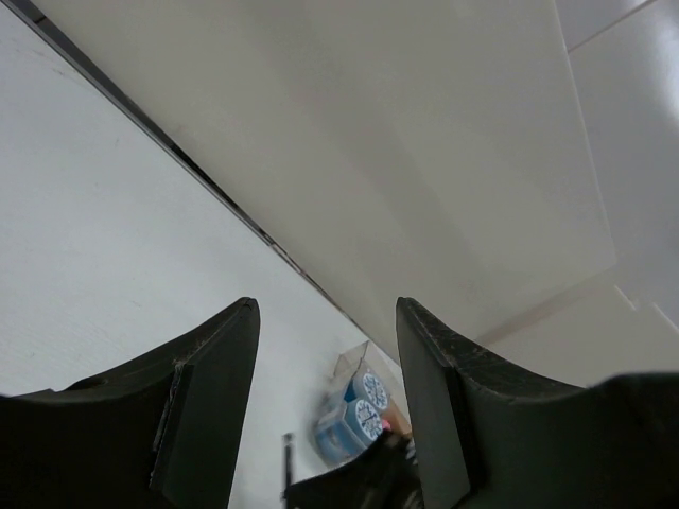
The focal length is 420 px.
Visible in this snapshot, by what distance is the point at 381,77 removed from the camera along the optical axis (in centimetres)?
61.2

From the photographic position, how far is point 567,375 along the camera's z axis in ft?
2.832

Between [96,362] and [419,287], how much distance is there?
67.2cm

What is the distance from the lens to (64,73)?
50.8 cm

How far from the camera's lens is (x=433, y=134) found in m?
0.679

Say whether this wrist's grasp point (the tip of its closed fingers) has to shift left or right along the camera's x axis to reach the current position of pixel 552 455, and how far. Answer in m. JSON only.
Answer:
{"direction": "right", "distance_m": 0.029}

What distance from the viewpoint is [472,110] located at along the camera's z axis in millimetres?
660

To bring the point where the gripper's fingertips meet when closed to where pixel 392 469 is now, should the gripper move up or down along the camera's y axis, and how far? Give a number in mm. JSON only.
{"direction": "down", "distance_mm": 150}

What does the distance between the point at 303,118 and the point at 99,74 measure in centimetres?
28.9

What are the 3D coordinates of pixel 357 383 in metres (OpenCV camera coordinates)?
(0.021, 0.178, 0.602)

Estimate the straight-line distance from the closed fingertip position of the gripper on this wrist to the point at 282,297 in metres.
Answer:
0.543

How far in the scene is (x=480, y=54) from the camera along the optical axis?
0.605 m

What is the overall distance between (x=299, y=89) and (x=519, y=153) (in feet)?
1.285

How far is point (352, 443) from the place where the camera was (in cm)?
53.2

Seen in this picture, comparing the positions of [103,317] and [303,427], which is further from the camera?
[303,427]

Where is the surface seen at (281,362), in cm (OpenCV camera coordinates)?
(-8.5, 14.3, 58.3)

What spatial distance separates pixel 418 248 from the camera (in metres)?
0.833

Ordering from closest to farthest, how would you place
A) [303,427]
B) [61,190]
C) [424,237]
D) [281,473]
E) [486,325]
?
1. [61,190]
2. [281,473]
3. [303,427]
4. [424,237]
5. [486,325]

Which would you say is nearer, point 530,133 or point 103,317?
point 103,317

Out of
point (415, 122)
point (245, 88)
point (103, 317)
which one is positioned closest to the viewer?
point (103, 317)

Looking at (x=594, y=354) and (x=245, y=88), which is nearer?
(x=245, y=88)

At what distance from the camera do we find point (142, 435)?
0.208ft

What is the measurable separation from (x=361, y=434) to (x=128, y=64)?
1.937 ft

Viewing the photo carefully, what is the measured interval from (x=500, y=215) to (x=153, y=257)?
0.622 m

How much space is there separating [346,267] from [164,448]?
77.5cm

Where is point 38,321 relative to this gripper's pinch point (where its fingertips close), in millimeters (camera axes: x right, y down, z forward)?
(-234, 32, 175)

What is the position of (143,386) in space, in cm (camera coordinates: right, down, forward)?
(-3.4, 2.2, 7.1)
